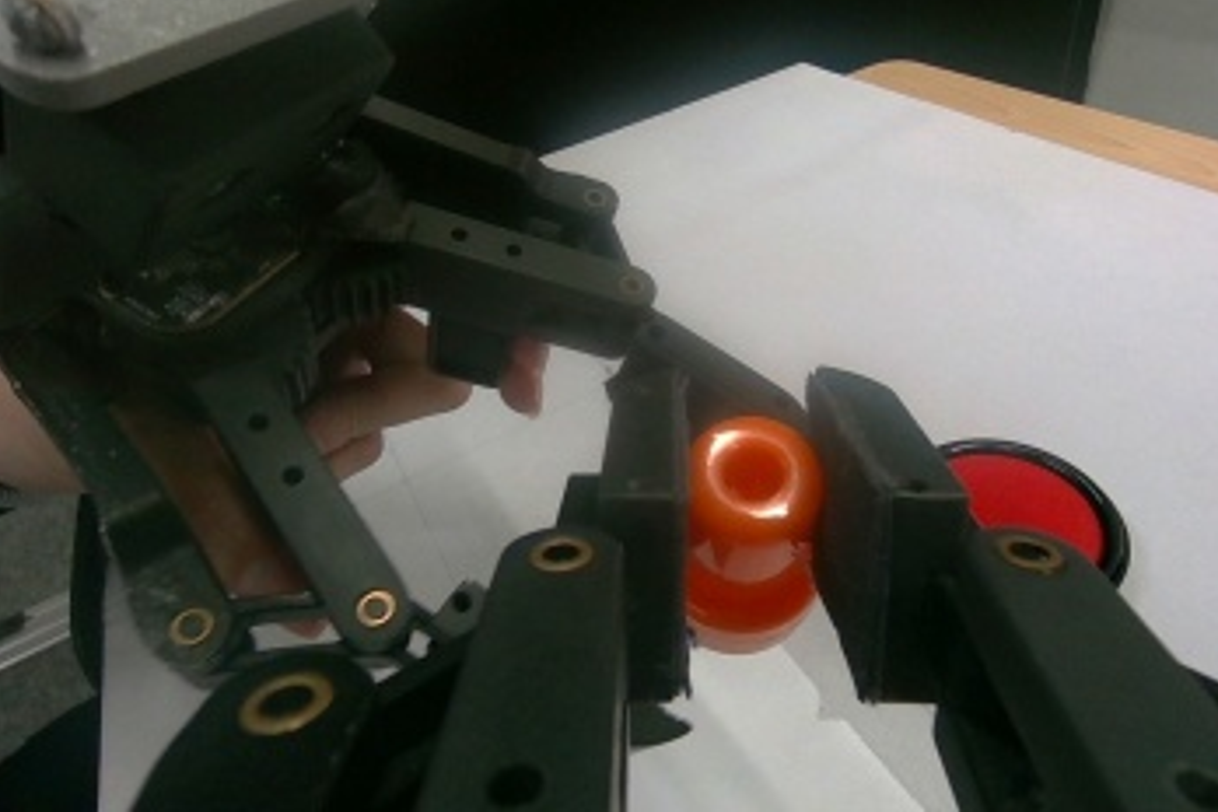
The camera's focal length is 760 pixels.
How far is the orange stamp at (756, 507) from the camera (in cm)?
9.7
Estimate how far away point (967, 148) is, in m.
0.439
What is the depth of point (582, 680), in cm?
5.4
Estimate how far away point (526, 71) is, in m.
0.545
